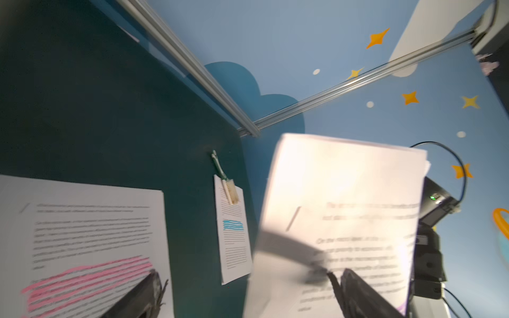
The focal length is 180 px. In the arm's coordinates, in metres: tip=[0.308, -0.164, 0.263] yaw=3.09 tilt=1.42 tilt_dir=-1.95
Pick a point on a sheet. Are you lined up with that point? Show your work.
Sheet: pixel (83, 239)
Going straight down, the gripper lands at: (21, 309)
Error right in the image ≈ 0.015 m
Error up in the image ≈ 0.072 m
Image right, in the arm's axes = (cos(yaw), sin(yaw)) = (cos(3.09), sin(3.09)) = (-0.999, 0.052)
Image up, in the arm's axes = (-sin(yaw), cos(yaw)) = (-0.052, -0.999)
Move = error right * image right + error up * image up = 0.015 * (-0.999, 0.052) + 0.072 * (-0.052, -0.999) = (-0.019, -0.071) m
Goal = tip + move = (0.308, -0.164) + (-0.019, -0.071) = (0.289, -0.235) m
Length of the move = sqrt((-0.019)^2 + (-0.071)^2) = 0.073 m
Lined up (within 0.02 m)? 0.073 >= 0.02, so no
